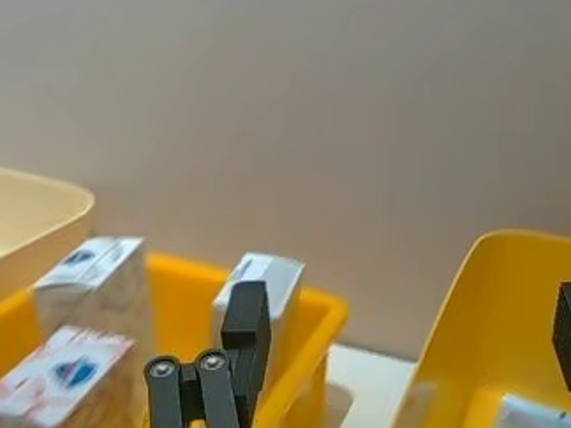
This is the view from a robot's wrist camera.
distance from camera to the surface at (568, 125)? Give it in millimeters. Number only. 404
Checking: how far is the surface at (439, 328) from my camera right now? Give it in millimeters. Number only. 321
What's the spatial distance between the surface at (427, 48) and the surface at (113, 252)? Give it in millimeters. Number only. 221
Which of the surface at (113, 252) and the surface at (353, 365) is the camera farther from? surface at (353, 365)
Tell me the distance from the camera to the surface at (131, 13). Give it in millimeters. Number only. 493
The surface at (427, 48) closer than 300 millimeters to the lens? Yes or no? No
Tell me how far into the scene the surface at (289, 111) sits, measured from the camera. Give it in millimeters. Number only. 471
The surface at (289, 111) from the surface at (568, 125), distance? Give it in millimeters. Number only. 183
